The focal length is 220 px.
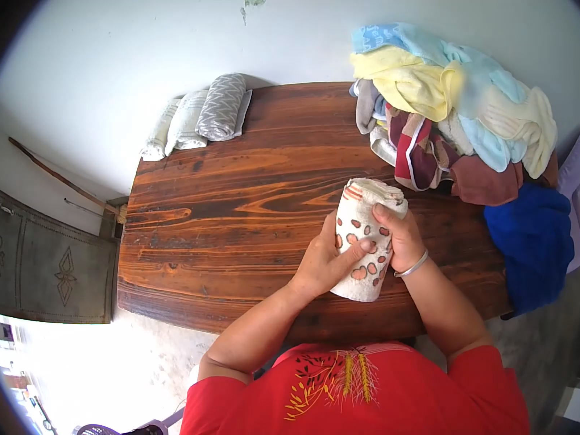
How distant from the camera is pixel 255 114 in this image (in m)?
0.51

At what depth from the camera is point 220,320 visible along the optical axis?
37.9cm

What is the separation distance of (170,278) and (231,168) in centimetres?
27.4

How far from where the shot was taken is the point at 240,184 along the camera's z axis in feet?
1.50

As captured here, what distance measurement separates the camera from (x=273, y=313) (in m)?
0.30

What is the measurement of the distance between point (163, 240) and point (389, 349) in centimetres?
49.2

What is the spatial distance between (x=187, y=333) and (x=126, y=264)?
0.94m

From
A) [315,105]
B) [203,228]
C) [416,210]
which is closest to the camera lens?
[416,210]

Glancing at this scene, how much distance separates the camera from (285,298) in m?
0.30

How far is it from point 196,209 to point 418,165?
1.456 ft

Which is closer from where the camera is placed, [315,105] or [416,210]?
[416,210]

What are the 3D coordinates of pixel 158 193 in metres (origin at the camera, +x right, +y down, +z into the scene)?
(-0.337, -0.061, 0.497)

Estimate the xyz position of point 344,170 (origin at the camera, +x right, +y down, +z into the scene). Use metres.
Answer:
(0.106, -0.093, 0.425)

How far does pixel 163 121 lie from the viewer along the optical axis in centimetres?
49.0

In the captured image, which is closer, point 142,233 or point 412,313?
point 412,313

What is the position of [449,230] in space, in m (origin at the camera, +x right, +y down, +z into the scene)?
(0.305, 0.024, 0.350)

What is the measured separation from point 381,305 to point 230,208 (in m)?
0.34

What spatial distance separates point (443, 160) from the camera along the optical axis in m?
0.31

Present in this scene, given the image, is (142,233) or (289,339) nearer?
(289,339)

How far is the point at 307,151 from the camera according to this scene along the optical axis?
451 mm

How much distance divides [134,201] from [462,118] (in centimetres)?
78.6

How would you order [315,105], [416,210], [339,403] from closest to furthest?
1. [339,403]
2. [416,210]
3. [315,105]

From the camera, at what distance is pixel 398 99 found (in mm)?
309
